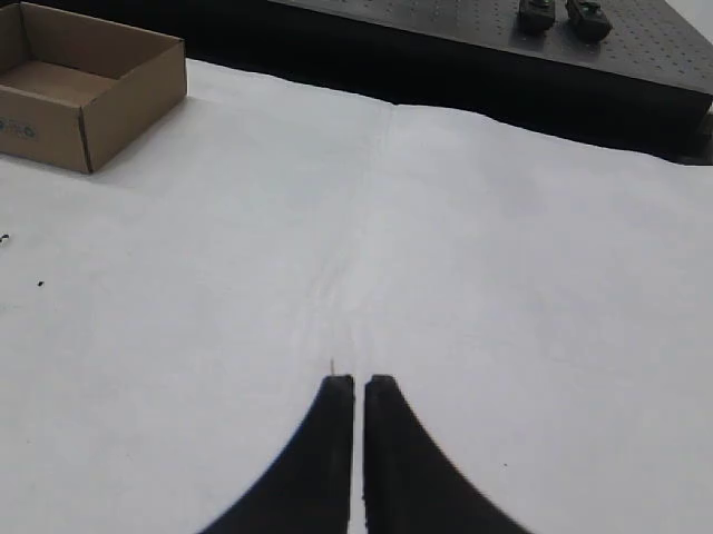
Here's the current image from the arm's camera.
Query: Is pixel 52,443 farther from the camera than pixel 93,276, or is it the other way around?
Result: pixel 93,276
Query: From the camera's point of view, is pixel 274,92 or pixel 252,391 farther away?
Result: pixel 274,92
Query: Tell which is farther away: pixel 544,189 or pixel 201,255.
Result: pixel 544,189
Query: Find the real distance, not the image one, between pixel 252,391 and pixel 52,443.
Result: about 3.5 inches
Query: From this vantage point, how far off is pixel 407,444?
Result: about 3.4 inches
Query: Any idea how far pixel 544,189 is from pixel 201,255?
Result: about 11.8 inches
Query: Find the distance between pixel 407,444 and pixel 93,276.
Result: about 11.3 inches
